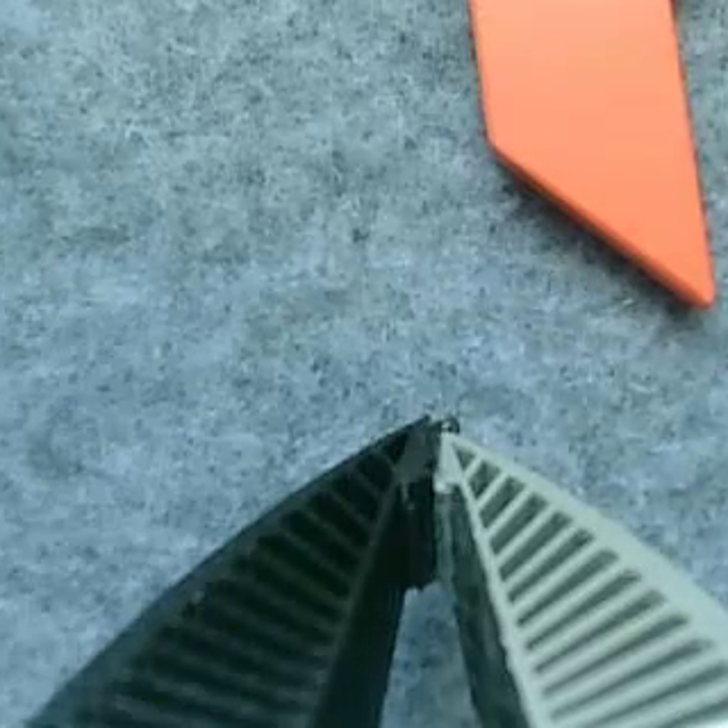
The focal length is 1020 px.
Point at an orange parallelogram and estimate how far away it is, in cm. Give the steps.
Pixel: (578, 64)
Endpoints: (478, 59), (674, 29)
Size in the image = √((674 − 478)² + (59 − 29)²) = 198 px
Real size ≈ 2.5 cm
Depth = focal length × real size / size in the image = 1020 × 2.5 / 198 = 12.9 cm
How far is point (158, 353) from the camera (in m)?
0.14
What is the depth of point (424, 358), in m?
0.14
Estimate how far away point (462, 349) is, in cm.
13.5
